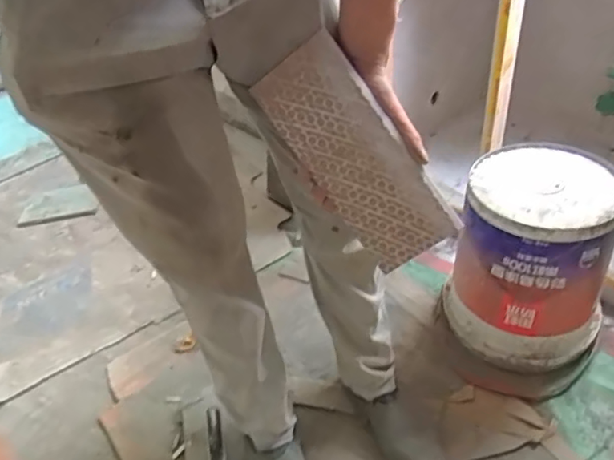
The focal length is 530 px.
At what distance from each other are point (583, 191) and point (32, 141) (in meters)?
1.92

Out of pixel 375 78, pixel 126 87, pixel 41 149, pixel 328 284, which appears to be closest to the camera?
pixel 126 87

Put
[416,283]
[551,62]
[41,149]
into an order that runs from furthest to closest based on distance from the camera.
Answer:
[41,149]
[551,62]
[416,283]

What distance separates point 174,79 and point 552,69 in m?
1.33

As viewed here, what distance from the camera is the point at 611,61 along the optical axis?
1475 millimetres

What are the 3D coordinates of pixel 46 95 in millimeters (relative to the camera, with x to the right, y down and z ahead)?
(-263, -136, 532)

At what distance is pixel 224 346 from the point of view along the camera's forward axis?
786mm

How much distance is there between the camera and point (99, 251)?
1.51 m

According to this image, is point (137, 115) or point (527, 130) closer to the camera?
point (137, 115)

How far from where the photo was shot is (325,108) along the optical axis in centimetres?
67.2

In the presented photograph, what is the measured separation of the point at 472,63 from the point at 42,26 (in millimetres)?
1396

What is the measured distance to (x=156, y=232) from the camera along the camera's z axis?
673mm

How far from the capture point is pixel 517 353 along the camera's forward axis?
1.07 meters

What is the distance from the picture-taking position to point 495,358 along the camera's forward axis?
109.0cm

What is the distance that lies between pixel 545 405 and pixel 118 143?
91.8 cm

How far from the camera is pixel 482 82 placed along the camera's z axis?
1.65 metres

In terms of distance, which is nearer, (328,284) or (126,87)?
(126,87)

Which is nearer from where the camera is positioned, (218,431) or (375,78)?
(375,78)

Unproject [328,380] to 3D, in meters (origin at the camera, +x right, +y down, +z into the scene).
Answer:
(0.045, 0.319, 1.120)

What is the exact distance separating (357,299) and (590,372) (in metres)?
0.55

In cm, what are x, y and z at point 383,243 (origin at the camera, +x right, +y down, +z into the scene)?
(10.3, 1.8, 70.9)

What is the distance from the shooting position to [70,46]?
532mm

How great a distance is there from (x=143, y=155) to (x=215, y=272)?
0.17 m
